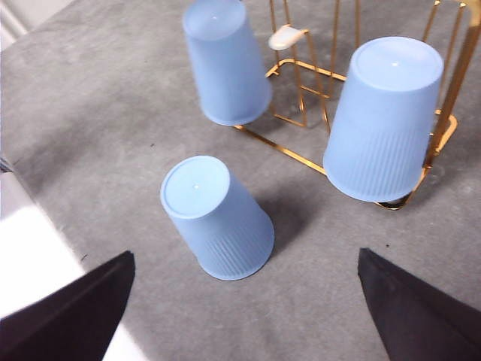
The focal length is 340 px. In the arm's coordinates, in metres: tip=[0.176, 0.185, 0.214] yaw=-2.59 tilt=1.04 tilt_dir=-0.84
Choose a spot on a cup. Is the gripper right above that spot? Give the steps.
Cup: pixel (216, 216)
Going straight down, the gripper lands at: (314, 356)
Error right in the picture ≈ -0.049 m
Error up in the picture ≈ 0.075 m
Picture right, in the arm's axes = (cos(yaw), sin(yaw)) = (cos(-2.59), sin(-2.59)) = (-0.852, -0.524)
Picture up, in the arm's axes = (-sin(yaw), cos(yaw)) = (0.524, -0.852)
Move = error right × picture right + error up × picture up = -0.049 × (-0.852, -0.524) + 0.075 × (0.524, -0.852) = (0.081, -0.038) m
Target = tip + move = (0.176, 0.185) + (0.081, -0.038) = (0.257, 0.147) m
Distance to move = √(0.081² + (-0.038)²) = 0.089 m
Lined up (within 0.02 m)? 0.089 ≥ 0.02, so no
